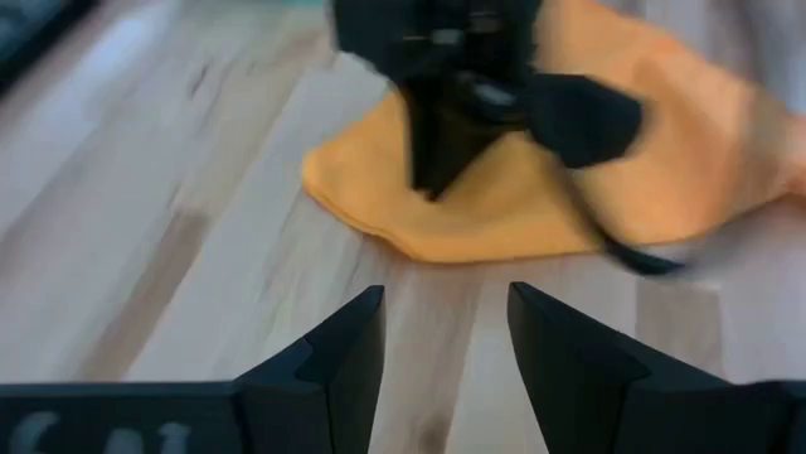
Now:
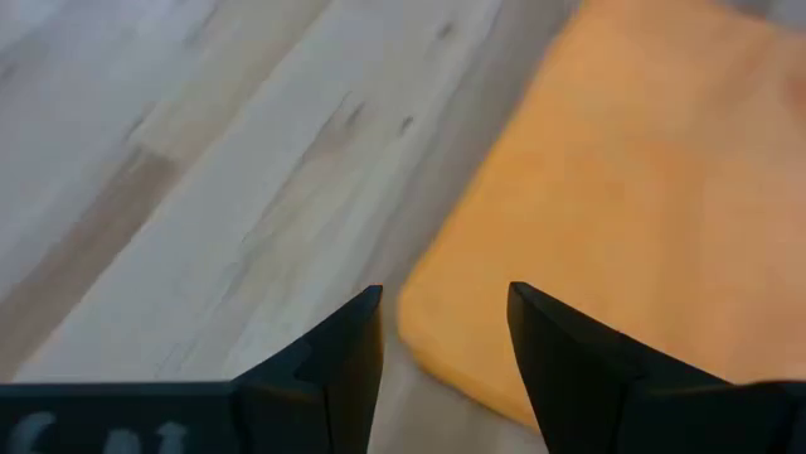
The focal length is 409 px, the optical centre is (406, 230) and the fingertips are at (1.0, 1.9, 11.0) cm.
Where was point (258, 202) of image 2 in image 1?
[270, 235]
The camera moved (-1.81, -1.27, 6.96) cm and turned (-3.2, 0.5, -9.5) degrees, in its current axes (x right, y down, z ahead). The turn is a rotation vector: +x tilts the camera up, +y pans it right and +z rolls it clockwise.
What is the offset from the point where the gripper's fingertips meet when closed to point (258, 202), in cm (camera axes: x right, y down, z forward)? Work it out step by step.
In image 1: (270, 235)
Lens distortion: small
Without the rotation = (270, 235) rotated by (3.2, -0.5, 9.5) degrees = (269, 189)
Disparity in y = 189 − 202 = -13 px
Pixels from centre = 189 − 230 = -41 px
Depth = (focal length × move down − pixels from centre × move ahead) ÷ disparity = (409 × (-1.27) − (-41) × 6.96) ÷ (-13) = (-519.43 − (-285.36)) ÷ (-13) = -234.07 ÷ (-13) = 18.0 cm
Right of the camera = (x − centre x) × depth ÷ focal length = (258 − 406) × 18.0 ÷ 409 = -6.5 cm
Down from the camera = (y − centre y) × depth ÷ focal length = (202 − 230) × 18.0 ÷ 409 = -1.2 cm
Offset = (right, down, depth) − fingertips = (-6.5, -1.2, 18.0) − (1.0, 1.9, 11.0) = (-7.5, -3.1, 7.0) cm
Would the fingertips close on that exact spot? no
